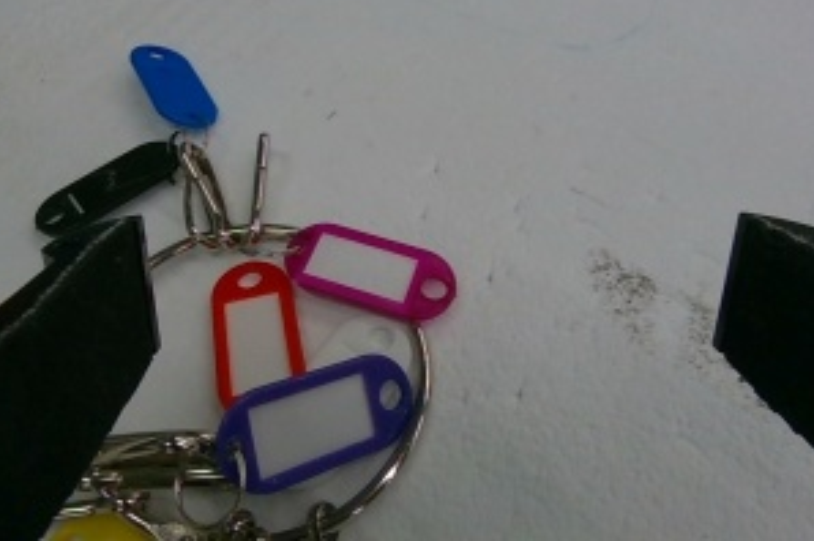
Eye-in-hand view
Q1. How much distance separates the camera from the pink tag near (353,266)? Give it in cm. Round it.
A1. 17cm

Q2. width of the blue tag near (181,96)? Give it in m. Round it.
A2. 0.02m

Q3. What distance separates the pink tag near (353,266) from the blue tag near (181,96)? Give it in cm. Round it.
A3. 9cm

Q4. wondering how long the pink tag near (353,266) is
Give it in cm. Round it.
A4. 5cm

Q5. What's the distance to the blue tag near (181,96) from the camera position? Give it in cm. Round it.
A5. 20cm

